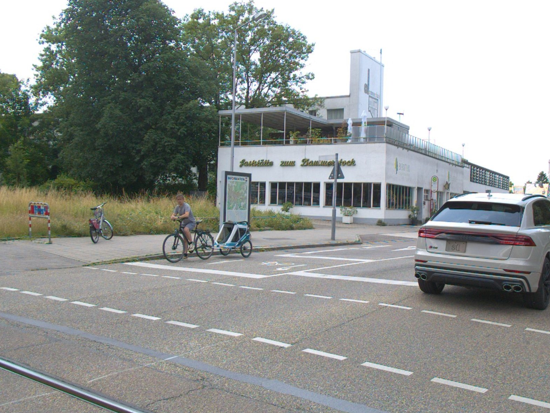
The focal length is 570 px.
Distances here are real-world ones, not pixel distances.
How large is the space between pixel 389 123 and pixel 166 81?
1691 centimetres

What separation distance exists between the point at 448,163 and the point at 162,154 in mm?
23794

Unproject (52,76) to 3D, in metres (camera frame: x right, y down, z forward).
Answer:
(-24.83, -13.81, 64.43)

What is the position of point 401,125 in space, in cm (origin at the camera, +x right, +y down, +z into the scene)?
(1002, -606, 4441)

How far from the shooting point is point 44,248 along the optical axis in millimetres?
15652

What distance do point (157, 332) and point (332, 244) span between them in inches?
611

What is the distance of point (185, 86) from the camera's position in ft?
142

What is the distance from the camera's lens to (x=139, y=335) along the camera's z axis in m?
6.50

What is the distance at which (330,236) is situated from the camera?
24.6 m

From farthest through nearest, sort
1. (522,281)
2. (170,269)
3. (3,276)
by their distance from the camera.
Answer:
(170,269) > (3,276) > (522,281)

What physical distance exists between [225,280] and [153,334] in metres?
4.56

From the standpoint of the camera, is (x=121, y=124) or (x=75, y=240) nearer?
(x=75, y=240)

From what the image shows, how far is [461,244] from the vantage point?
8.17 metres

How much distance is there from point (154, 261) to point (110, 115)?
2993 centimetres

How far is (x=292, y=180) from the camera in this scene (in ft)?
126

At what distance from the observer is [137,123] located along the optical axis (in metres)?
42.7

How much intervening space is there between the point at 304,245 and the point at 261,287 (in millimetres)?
10425

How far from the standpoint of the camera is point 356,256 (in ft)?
53.2

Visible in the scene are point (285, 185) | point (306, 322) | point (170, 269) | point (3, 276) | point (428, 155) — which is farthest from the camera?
point (428, 155)

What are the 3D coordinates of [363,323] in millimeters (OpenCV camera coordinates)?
(1108, 1401, 7090)

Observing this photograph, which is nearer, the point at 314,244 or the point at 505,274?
the point at 505,274

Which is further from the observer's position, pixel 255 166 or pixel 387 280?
pixel 255 166

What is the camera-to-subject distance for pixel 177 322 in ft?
23.5
